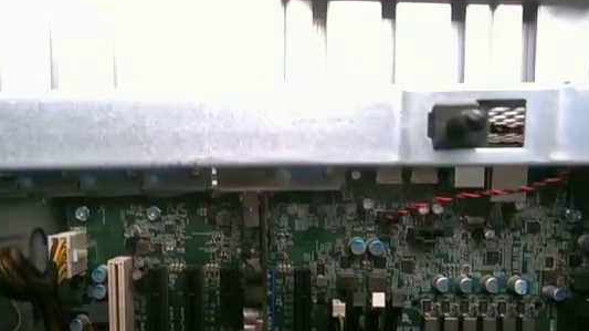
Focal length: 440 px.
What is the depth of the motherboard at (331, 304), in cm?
24.8
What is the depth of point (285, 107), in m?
0.09
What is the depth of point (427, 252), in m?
0.24
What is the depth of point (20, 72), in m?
0.26
